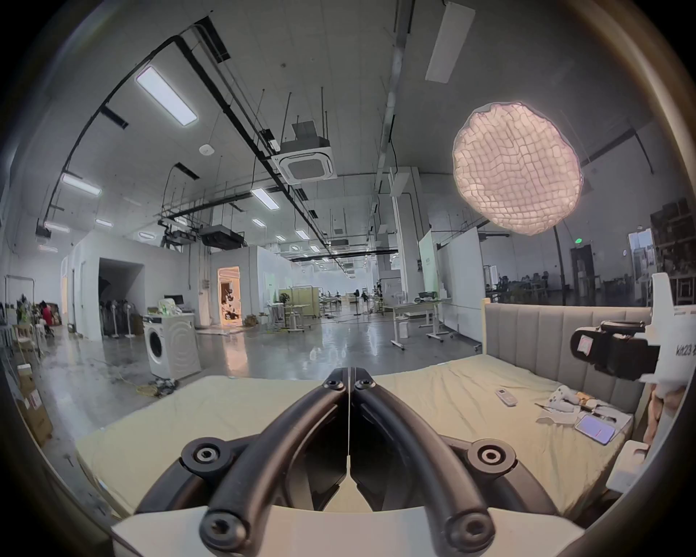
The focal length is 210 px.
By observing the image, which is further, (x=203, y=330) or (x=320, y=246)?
(x=320, y=246)

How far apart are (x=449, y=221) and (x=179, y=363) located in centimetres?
874.8

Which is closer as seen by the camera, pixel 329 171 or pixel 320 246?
pixel 329 171

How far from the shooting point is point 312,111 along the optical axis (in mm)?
3825

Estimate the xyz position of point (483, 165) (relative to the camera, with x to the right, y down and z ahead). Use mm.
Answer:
(817, -688, 950)

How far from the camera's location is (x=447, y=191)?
6992 mm

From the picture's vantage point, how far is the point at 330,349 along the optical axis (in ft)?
12.333

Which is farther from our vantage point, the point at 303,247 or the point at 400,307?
the point at 303,247

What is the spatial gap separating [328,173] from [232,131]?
314.1cm

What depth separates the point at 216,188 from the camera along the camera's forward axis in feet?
19.607

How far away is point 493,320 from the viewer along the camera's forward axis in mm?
1087

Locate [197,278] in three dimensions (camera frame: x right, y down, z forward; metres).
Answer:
(-5.662, -0.041, 6.395)

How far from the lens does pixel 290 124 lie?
4.189 m

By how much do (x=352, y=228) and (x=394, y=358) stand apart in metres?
6.328

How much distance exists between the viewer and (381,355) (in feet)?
10.051

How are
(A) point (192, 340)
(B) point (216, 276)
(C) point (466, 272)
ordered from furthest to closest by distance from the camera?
(B) point (216, 276), (C) point (466, 272), (A) point (192, 340)

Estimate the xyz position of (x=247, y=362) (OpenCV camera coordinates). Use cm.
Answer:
(-167.8, 138.5, 300.8)

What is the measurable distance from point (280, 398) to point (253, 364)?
7.939 feet

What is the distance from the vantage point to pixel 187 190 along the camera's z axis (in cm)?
562.7

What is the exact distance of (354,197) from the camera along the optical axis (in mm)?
8037

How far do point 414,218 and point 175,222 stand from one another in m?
8.127

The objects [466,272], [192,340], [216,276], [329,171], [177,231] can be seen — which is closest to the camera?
[192,340]

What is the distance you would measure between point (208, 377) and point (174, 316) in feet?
4.919
